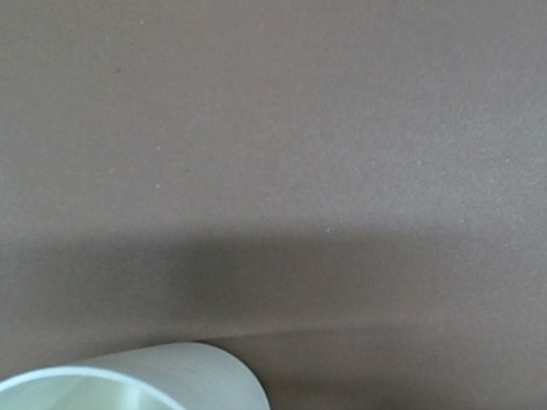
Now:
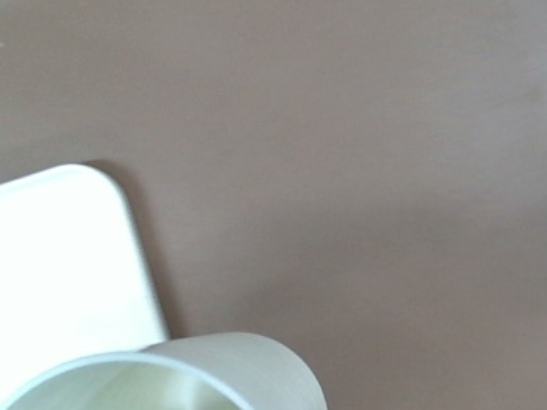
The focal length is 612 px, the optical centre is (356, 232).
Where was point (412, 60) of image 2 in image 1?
out of view
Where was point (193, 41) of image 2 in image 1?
out of view
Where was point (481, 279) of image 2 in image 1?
out of view
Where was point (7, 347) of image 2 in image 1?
out of view
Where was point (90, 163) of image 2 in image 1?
out of view
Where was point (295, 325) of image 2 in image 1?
out of view
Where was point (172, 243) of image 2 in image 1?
out of view
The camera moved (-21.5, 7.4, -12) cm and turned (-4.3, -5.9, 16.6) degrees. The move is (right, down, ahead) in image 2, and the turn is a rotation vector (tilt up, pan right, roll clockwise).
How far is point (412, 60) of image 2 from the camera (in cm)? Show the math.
In image 1: out of view, so can't triangulate
Estimated depth ≈ 35.1 cm
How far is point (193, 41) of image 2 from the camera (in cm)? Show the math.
In image 1: out of view, so can't triangulate
Estimated depth ≈ 36.7 cm
